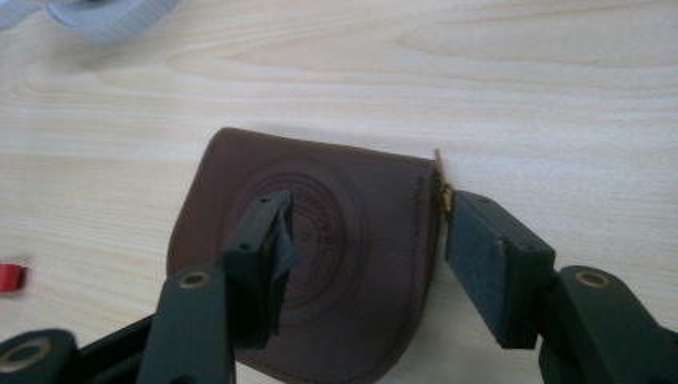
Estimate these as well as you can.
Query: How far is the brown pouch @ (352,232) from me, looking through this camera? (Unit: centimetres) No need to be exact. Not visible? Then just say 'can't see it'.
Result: 14 centimetres
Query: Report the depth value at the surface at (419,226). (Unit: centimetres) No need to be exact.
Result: 13 centimetres
